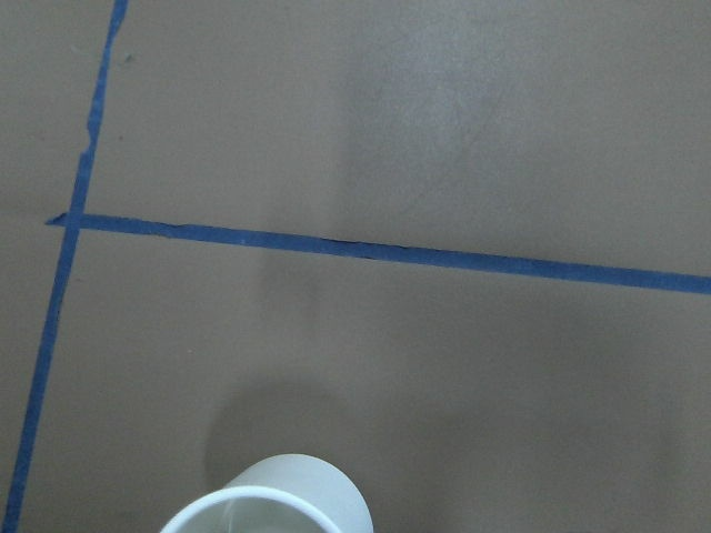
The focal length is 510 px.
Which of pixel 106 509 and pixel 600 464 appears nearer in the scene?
pixel 600 464

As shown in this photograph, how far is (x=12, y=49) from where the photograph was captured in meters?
0.351

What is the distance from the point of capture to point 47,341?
1.047 ft

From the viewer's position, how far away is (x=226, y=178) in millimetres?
324

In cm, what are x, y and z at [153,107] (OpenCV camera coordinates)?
(-13.2, -10.3, 33.5)

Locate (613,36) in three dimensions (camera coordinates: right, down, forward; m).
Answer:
(0.157, -0.140, 0.314)

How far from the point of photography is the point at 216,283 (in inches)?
12.38

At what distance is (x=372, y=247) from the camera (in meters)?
0.309

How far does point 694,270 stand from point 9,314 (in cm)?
41.3

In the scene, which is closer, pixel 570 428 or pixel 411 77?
pixel 570 428

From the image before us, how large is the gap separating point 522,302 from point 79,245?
0.276 meters

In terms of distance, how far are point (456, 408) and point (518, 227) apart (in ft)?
0.365

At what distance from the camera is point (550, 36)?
1.041 ft

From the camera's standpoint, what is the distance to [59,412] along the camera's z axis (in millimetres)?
312

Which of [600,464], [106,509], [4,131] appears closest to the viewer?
[600,464]

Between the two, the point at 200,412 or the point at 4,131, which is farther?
the point at 4,131

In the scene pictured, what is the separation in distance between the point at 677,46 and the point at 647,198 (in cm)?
9.8

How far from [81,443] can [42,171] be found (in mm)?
176

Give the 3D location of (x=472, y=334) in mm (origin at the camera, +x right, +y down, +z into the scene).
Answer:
(67, 40, 296)

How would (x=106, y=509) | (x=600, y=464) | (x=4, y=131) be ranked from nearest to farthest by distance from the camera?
(x=600, y=464) < (x=106, y=509) < (x=4, y=131)

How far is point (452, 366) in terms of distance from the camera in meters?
0.295

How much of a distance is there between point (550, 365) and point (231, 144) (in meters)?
0.234

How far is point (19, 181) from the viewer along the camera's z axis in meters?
0.336
